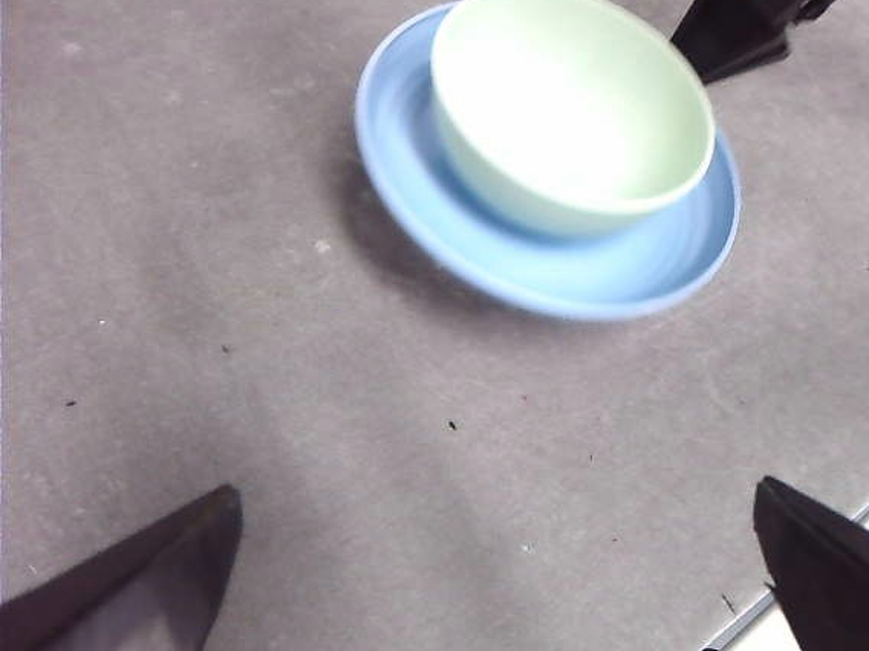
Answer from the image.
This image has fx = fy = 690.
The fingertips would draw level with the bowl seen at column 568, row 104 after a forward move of 336 mm.
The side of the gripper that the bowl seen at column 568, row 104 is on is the right.
